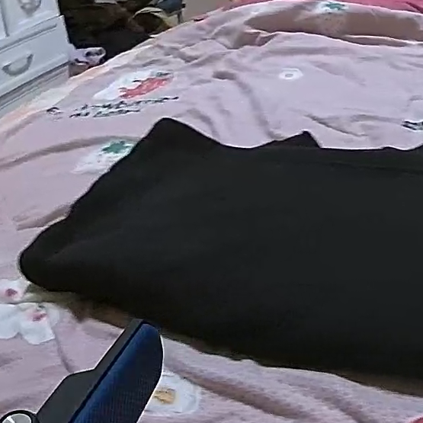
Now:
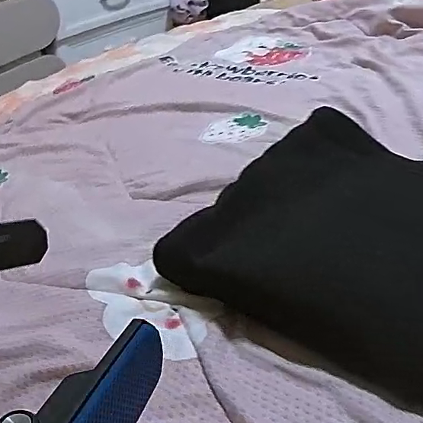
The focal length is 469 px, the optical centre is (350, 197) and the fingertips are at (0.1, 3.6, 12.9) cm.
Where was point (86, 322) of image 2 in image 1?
out of view
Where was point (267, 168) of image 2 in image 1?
[114, 180]
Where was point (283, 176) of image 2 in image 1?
[128, 184]
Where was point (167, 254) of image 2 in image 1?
[29, 263]
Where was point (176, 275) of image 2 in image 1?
[38, 278]
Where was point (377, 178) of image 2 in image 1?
[214, 170]
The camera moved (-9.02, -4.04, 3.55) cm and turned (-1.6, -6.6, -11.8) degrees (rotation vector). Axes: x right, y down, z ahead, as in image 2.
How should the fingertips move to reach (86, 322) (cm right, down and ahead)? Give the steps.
Match in image 1: out of view, so can't triangulate
Depth ≈ 24.1 cm
Right of the camera ≈ -15.8 cm
Down from the camera ≈ 7.5 cm
Offset = (right, down, depth) − fingertips = (-15.8, 7.5, 24.1) − (0.1, 3.6, 12.9) = (-15.9, 3.9, 11.2) cm
Between the fingers? no
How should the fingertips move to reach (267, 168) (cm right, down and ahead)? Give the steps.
Match in image 1: (114, 180)
Lens distortion: too large to triangulate
Depth ≈ 35.3 cm
Right of the camera = (x − centre x) × depth / focal length = (267 − 350) × 35.3 / 469 = -6.2 cm
Down from the camera = (y − centre y) × depth / focal length = (168 − 197) × 35.3 / 469 = -2.2 cm
Offset = (right, down, depth) − fingertips = (-6.2, -2.2, 35.3) − (0.1, 3.6, 12.9) = (-6.3, -5.8, 22.4) cm
Between the fingers? no
